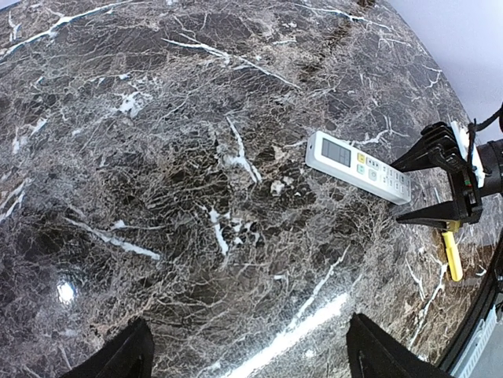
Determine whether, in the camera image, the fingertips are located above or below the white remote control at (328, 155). The fingertips appear below the white remote control at (328, 155) in the camera image.
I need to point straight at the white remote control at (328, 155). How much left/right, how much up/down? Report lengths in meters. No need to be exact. 0.08 meters to the right and 0.01 meters up, then it's aligned.
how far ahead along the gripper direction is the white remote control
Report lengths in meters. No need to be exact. 0.19 meters or so.
